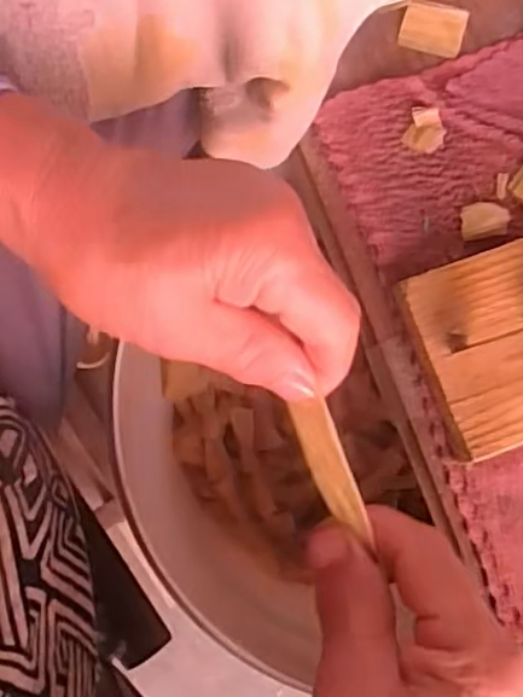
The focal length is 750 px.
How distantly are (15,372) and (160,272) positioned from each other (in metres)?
0.193

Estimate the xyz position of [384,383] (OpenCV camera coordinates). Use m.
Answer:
(0.062, 0.017, 0.376)

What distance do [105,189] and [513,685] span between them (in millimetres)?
196

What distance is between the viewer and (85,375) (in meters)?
0.651

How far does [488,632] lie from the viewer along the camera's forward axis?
9.35 inches

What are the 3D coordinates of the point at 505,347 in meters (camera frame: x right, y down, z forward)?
(0.114, -0.001, 0.349)

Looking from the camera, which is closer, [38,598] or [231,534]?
[38,598]

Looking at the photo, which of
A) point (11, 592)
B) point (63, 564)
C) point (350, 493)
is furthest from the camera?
point (63, 564)

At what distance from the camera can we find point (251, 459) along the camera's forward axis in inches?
21.52

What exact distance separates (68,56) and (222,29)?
6.4cm

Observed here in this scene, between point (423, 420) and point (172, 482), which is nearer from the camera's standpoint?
point (423, 420)

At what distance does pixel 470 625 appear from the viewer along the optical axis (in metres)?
0.239

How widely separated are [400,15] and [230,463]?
319 millimetres

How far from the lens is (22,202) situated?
0.231 m

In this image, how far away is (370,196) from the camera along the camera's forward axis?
37.1 centimetres

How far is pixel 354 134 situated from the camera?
0.375 metres

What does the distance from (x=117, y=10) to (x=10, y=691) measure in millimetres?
268

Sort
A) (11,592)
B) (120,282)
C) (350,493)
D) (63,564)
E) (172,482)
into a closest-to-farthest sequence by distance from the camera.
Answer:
(120,282) → (350,493) → (11,592) → (63,564) → (172,482)

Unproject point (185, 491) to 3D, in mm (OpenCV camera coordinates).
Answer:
(-54, 101, 547)

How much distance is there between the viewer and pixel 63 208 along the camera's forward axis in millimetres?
230

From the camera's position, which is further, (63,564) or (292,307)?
(63,564)

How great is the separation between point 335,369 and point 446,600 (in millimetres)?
83

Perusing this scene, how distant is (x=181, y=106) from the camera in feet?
1.120
